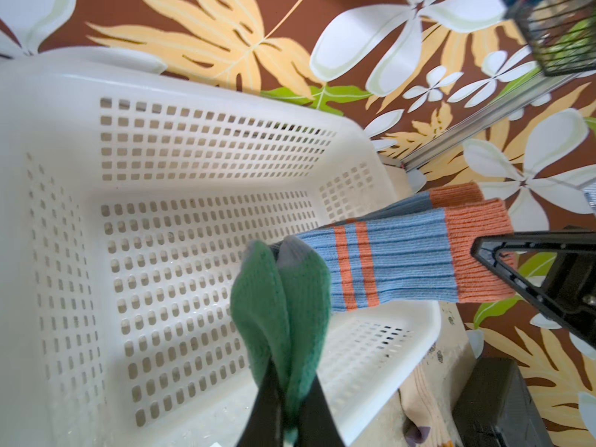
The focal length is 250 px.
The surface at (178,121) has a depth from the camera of 7.9 in.
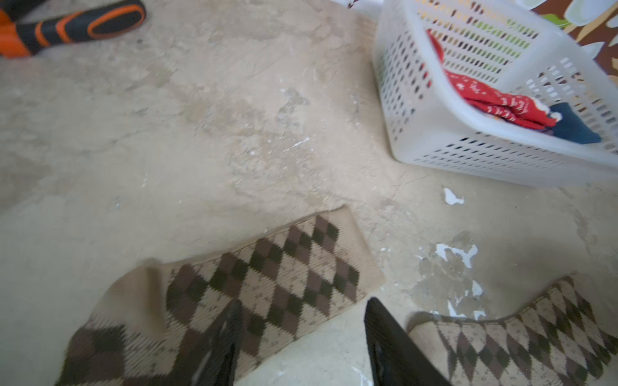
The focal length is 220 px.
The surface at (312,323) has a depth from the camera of 6.4 in.
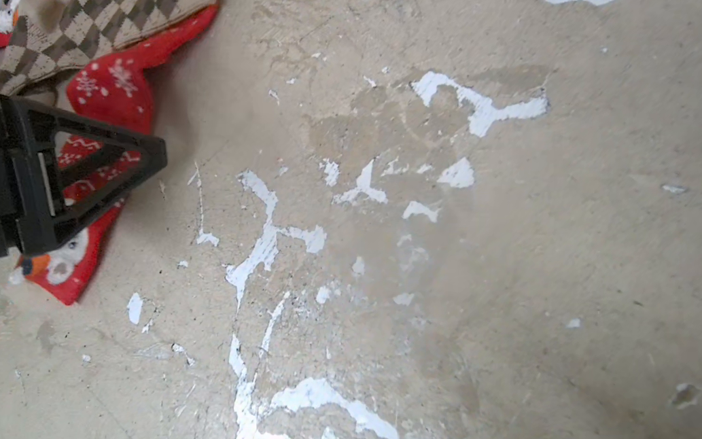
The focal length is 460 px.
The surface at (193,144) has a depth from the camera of 11.1 in.
